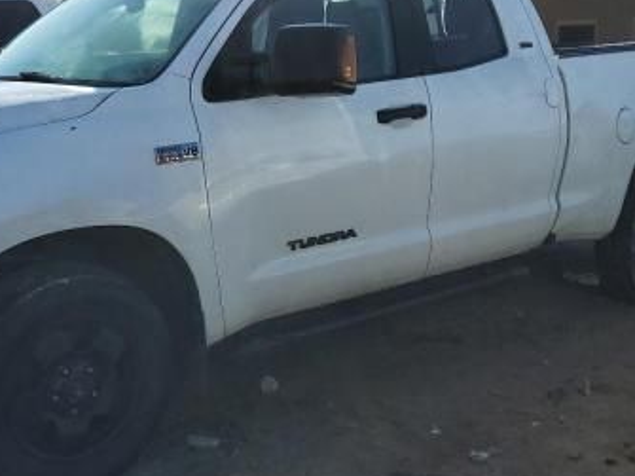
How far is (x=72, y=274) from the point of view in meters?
3.21

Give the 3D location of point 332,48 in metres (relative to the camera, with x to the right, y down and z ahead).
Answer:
(0.05, -0.70, 3.50)

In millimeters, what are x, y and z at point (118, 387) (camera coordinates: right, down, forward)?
(-729, 548, 3416)

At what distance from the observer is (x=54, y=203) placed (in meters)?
3.09

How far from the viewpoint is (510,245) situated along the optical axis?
477 centimetres

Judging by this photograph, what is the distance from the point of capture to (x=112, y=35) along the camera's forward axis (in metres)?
3.92

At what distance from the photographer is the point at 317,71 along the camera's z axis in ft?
11.5

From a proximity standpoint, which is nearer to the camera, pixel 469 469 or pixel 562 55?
pixel 469 469

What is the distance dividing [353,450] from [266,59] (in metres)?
1.60

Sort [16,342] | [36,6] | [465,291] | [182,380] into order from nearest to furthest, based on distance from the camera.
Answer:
[16,342], [182,380], [465,291], [36,6]

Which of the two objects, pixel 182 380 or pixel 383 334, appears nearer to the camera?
pixel 182 380

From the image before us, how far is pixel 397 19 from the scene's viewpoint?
13.9 ft

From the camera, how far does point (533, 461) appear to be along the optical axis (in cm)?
377

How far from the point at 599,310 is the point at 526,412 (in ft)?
5.59

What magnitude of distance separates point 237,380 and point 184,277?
119 cm

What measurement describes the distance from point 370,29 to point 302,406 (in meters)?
1.71

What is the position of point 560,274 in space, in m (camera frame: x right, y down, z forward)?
(1.60, 0.24, 6.42)

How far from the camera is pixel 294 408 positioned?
4.25 metres

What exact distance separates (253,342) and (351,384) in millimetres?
842

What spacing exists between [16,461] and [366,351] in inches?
87.7

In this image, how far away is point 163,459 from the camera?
3755mm

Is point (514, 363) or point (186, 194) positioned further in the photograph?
point (514, 363)

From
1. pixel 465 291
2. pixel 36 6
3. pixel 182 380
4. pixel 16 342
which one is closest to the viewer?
pixel 16 342
